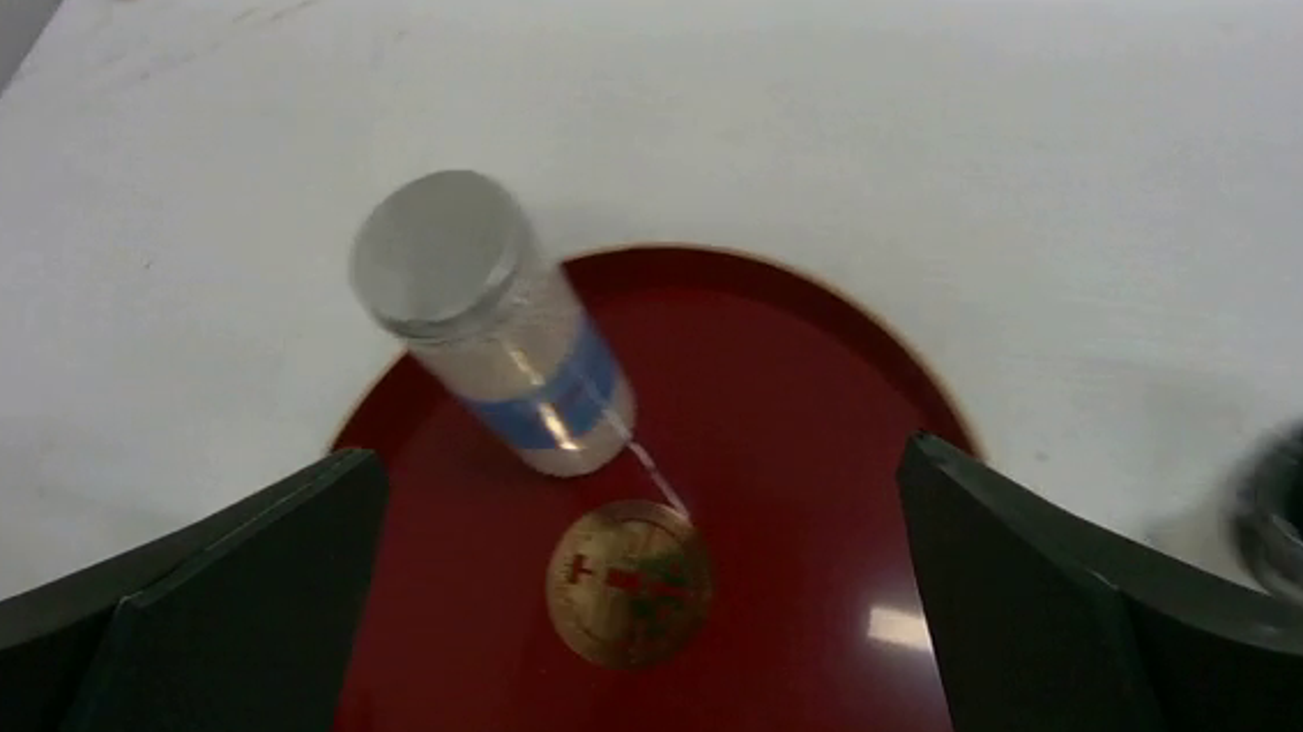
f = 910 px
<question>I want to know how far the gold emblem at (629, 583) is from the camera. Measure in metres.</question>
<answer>0.374 metres</answer>
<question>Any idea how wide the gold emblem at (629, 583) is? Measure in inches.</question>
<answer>2.8 inches</answer>
